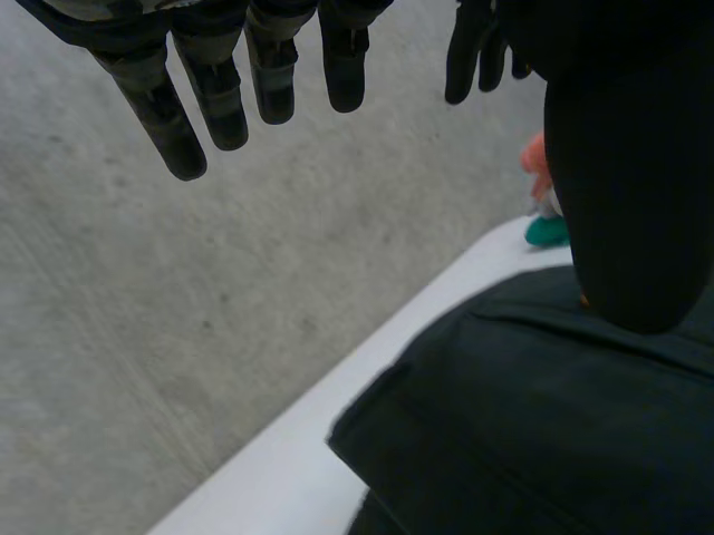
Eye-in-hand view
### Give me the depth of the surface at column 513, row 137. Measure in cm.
Somewhere near 95.6 cm.

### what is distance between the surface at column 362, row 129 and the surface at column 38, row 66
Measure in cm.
Best guess: 44.3 cm.

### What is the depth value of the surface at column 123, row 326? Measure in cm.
I'd estimate 49.8 cm.

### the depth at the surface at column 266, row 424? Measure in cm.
That's 56.2 cm.

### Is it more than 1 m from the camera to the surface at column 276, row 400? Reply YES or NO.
NO.

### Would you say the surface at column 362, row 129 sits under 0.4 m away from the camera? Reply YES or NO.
NO.

